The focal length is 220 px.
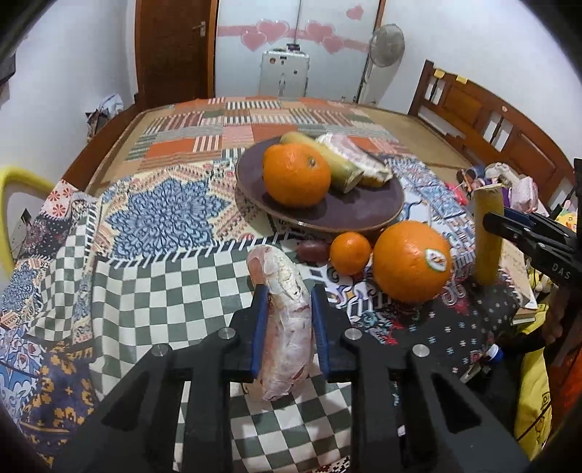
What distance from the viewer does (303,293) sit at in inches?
4.63

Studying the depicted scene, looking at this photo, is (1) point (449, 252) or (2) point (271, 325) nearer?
(2) point (271, 325)

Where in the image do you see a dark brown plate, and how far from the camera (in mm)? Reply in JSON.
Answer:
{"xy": [349, 214], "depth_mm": 220}

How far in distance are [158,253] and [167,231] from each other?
0.092 feet

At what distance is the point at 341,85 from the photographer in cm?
183.9

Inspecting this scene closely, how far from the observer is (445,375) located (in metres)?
0.049

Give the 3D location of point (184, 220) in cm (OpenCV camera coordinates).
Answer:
(-10.9, -1.4, 20.8)

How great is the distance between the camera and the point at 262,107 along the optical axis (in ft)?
3.174

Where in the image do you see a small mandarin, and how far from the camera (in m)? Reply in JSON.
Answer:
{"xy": [349, 253], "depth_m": 0.166}

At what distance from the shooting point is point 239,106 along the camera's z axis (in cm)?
96.0

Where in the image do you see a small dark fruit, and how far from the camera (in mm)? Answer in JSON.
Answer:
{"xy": [312, 250], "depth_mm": 182}

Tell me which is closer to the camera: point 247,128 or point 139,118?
point 247,128

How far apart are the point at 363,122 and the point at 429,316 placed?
1.090m

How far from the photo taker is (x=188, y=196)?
0.765ft

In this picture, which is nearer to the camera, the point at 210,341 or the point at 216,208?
the point at 210,341

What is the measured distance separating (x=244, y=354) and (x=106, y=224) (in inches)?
8.51

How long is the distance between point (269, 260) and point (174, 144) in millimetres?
745

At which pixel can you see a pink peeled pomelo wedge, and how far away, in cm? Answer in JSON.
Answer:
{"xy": [284, 313], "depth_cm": 11.0}

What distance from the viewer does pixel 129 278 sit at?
154mm

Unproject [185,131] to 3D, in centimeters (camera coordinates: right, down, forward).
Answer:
(-41.5, -40.3, 73.9)

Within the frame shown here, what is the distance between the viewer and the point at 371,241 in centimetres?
21.1

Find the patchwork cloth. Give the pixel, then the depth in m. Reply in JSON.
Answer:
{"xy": [164, 211], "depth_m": 0.214}
